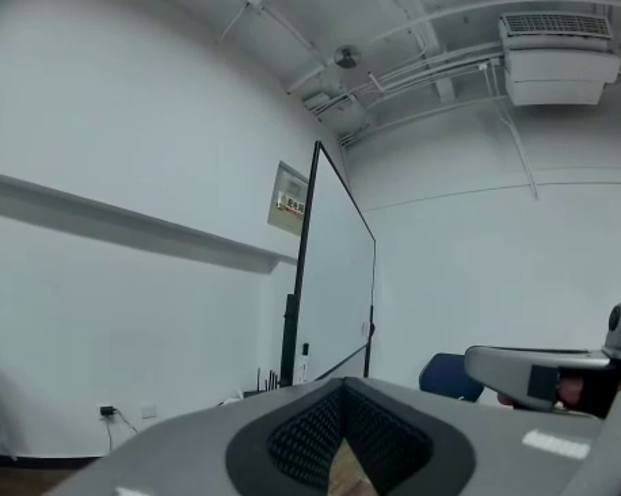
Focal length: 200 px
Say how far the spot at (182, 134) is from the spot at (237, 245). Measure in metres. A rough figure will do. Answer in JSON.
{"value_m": 0.8}
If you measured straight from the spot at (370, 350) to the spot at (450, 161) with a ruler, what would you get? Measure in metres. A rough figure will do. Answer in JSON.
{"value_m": 1.9}
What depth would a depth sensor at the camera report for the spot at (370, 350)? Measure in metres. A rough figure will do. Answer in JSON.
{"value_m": 1.6}
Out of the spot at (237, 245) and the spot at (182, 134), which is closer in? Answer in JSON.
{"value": "spot at (182, 134)"}
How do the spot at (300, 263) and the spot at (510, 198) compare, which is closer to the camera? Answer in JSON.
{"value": "spot at (300, 263)"}
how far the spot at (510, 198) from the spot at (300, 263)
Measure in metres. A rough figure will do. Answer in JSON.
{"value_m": 1.7}
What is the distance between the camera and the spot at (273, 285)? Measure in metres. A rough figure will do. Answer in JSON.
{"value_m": 1.6}
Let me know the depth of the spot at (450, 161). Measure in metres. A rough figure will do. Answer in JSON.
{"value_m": 1.6}
